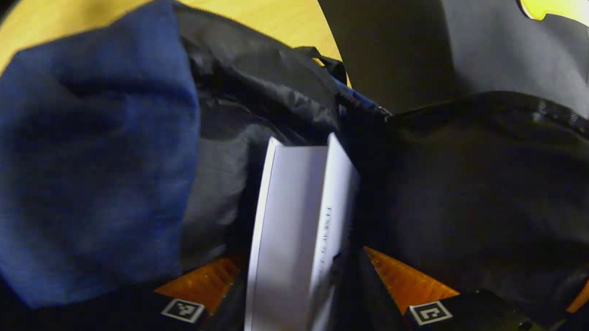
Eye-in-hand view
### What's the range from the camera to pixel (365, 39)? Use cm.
30.9

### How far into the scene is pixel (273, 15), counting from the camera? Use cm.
23.2

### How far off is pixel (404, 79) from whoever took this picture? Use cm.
34.2

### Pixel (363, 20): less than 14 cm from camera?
nope

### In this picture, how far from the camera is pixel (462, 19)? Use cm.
18.8

